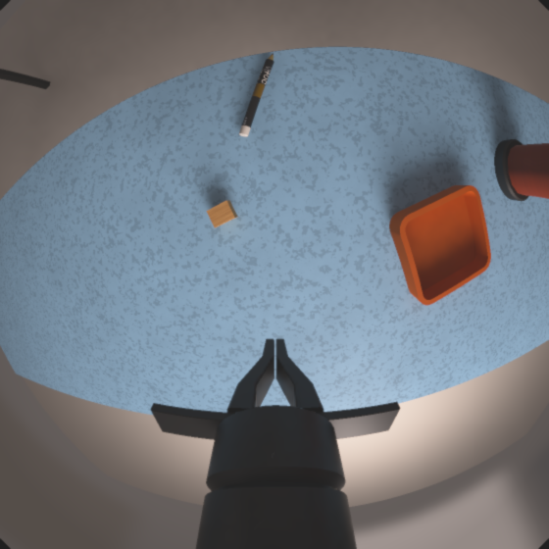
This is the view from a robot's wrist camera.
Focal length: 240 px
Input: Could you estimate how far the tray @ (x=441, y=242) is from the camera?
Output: The depth is 23.8 centimetres.
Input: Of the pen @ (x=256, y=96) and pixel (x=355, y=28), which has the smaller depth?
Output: The pen @ (x=256, y=96) sits closer.
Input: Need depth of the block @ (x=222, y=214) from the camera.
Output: Depth: 23.4 centimetres.
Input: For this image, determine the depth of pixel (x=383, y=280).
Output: I'd estimate 26.1 centimetres.
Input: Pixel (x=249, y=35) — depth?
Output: 78.1 centimetres from the camera.
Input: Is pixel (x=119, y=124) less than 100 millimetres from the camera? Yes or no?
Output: No.
